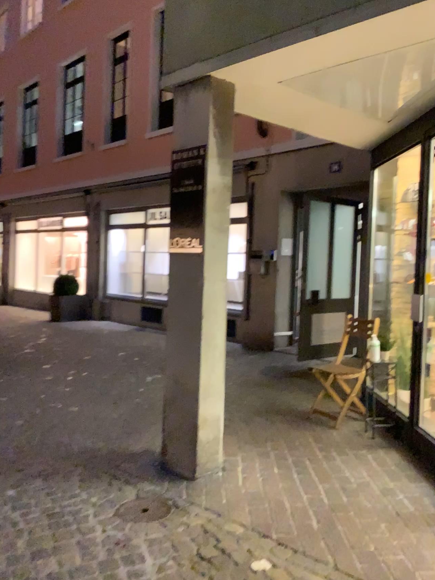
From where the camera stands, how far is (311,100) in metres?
3.46

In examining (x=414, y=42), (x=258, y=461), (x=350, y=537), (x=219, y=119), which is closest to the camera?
(x=414, y=42)

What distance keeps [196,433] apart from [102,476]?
2.15 feet

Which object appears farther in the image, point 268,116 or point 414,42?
point 268,116

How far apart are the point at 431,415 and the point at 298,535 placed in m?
1.84

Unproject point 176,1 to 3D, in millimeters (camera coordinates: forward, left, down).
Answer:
(3288, 254, -1774)

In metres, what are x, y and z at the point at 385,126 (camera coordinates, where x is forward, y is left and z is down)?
(3.98, -1.25, -1.21)

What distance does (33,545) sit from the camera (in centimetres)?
256

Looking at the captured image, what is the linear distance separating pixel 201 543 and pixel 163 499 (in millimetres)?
518

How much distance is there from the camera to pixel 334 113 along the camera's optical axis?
12.1 ft

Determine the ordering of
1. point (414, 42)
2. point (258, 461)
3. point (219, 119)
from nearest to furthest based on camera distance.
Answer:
point (414, 42)
point (219, 119)
point (258, 461)

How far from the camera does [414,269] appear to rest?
12.6 feet

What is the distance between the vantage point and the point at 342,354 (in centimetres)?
486

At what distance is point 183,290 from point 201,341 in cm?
32

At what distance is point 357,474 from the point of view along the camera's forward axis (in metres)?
3.45

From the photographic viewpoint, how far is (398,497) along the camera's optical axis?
312cm

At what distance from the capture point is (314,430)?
435 cm

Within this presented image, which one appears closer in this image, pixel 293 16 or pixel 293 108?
pixel 293 16

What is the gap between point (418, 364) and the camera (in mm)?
3823

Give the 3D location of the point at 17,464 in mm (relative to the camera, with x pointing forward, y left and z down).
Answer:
(3628, 1307, 1137)

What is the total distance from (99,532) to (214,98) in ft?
8.00

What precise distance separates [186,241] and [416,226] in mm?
1703
